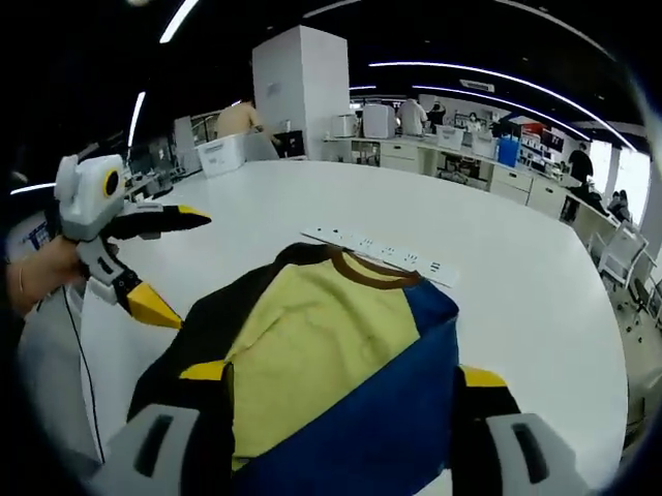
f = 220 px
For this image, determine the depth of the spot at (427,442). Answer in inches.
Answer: 5.0 in.
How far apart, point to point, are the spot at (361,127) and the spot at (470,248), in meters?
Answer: 2.269 m.
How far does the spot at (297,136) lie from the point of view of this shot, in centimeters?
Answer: 224.7 cm.
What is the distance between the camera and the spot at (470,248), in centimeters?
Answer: 36.5 cm.
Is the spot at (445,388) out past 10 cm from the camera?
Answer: Yep.
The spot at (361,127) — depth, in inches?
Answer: 81.4 in.
